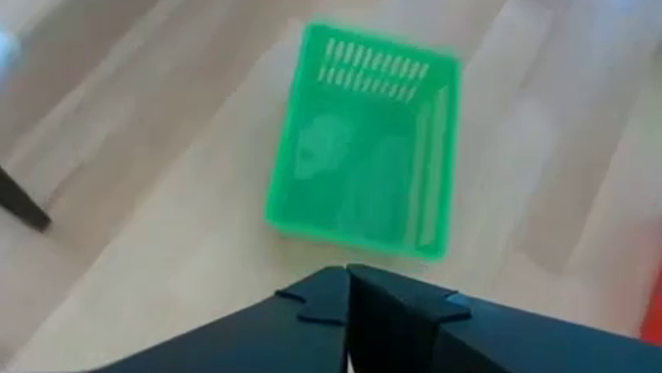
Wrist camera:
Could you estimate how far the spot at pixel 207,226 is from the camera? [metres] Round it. 0.35 metres from the camera.
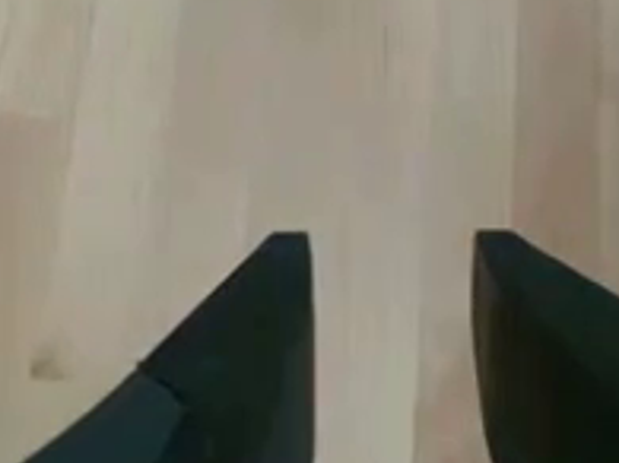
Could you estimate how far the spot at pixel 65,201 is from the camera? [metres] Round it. 0.52 metres from the camera.
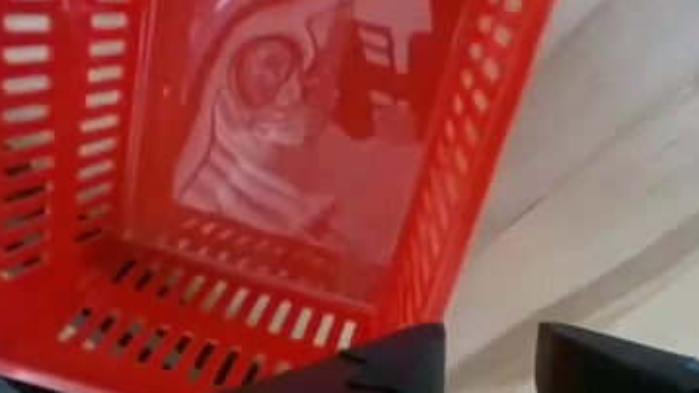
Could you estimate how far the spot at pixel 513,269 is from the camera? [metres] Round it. 0.19 metres from the camera.
